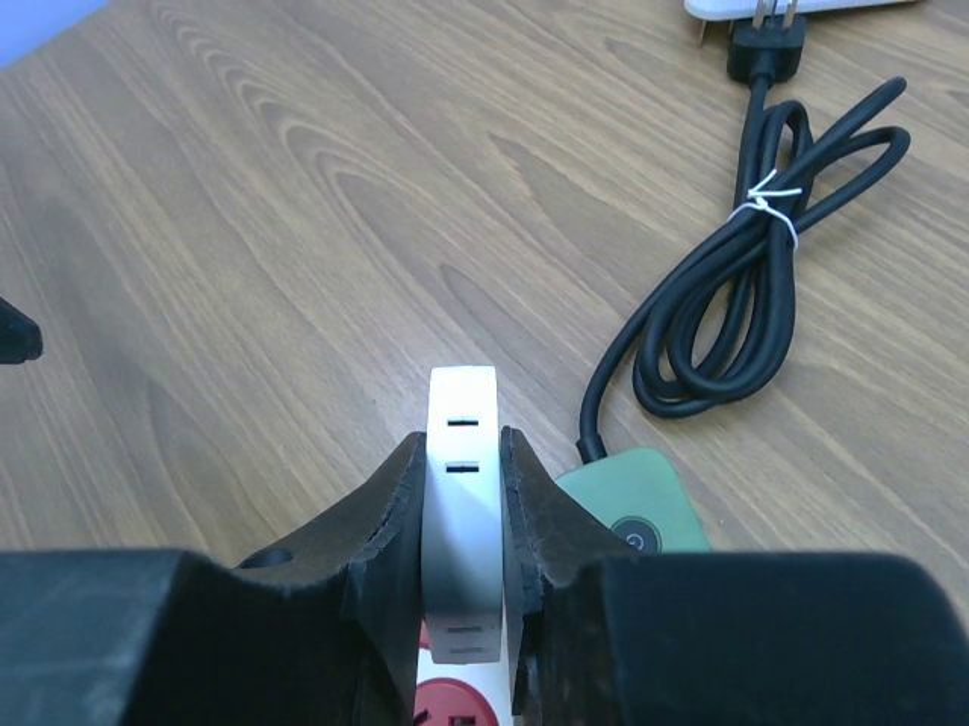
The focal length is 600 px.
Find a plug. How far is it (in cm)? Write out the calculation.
Pixel: (768, 41)
Endpoints: (732, 42), (804, 42)
Span in pixels = 804 - 732 = 72 px
Physical span ~ 3.4 cm
Depth = focal length * physical span / span in pixels = 600 * 3.4 / 72 = 28.3 cm
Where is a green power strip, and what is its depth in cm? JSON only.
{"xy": [630, 490], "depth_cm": 20.2}
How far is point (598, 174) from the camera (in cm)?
30.1
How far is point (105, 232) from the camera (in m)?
0.351
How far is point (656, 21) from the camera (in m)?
0.342
